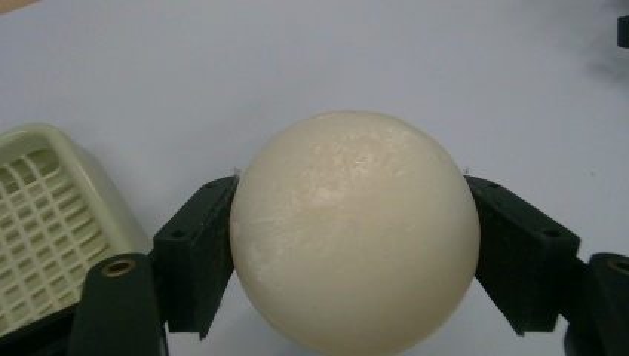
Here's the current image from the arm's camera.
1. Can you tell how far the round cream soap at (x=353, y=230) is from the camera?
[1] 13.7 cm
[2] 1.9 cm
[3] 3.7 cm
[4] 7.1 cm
[4] 7.1 cm
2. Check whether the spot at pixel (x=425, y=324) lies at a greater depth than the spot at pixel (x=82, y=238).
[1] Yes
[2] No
[2] No
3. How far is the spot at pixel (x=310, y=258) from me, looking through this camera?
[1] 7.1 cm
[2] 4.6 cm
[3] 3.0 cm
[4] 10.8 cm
[1] 7.1 cm
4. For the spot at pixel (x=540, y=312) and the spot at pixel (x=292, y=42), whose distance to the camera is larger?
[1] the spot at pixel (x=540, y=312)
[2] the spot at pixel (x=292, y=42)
[2] the spot at pixel (x=292, y=42)
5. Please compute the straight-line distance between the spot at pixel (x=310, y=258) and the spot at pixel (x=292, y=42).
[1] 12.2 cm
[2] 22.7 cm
[2] 22.7 cm
